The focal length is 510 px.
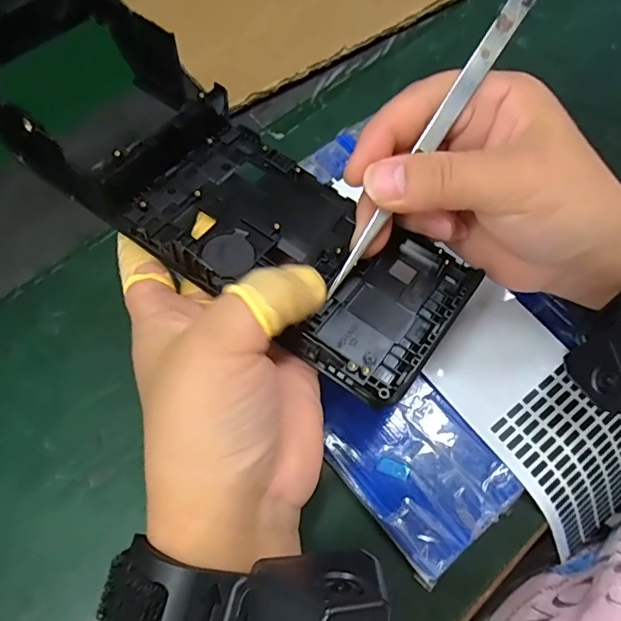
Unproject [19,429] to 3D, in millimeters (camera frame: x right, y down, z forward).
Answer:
(-140, 58, 249)

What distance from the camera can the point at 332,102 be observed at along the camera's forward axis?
0.339 meters

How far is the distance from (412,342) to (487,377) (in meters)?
0.068

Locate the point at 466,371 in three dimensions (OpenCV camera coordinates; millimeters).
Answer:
(78, 30, 246)

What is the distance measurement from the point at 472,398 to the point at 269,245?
12.1 centimetres

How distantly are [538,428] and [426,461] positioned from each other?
0.056m

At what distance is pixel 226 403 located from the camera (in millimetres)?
146

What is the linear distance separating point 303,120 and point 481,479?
24.0cm

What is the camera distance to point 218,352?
0.148m

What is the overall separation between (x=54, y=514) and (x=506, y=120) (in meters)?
0.253

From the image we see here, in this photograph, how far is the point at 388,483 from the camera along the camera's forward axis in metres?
0.226

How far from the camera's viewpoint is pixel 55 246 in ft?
0.961

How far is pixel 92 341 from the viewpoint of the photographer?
10.62 inches

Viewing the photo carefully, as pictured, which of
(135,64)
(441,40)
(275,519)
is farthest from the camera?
(441,40)

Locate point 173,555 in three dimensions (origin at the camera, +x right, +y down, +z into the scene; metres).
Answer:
(-0.039, 0.071, 0.144)

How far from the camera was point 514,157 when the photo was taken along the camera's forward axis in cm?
17.2

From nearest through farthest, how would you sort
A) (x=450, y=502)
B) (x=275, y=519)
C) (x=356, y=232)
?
(x=275, y=519) < (x=356, y=232) < (x=450, y=502)

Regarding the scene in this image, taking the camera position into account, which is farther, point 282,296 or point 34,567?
point 34,567

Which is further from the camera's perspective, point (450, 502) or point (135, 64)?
point (135, 64)

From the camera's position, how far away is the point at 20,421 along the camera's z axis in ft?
0.823

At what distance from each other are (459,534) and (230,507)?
120 mm

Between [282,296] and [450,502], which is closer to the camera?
[282,296]

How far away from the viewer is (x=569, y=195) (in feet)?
0.565
